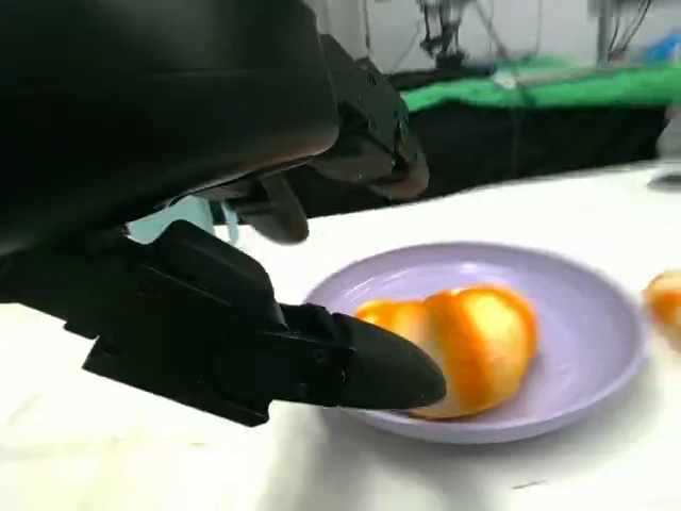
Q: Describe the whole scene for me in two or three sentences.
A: A black robotic hand reaches in from the left over a pale table. Near its fingers is a round purple plate holding something orange and cream that looks like bread, and a similar item is partly visible at the right edge. The background is blurry, with black and green material and some equipment behind the table.
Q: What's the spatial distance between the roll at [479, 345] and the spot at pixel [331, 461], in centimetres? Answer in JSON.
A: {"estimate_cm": 8.7}
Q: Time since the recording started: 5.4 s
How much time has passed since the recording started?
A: 5.4 seconds
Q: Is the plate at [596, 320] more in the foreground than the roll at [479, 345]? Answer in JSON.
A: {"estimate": false}
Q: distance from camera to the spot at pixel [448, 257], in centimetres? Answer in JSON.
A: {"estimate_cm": 32.9}
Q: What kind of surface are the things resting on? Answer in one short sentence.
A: They are resting on a white tabletop.
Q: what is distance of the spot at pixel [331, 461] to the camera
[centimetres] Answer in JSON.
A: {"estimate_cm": 19.3}
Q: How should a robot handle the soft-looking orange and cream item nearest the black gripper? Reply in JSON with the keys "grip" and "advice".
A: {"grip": "gentle", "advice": "Close the fingers slowly around its sides and avoid squeezing hard, since it looks soft and could be crushed."}
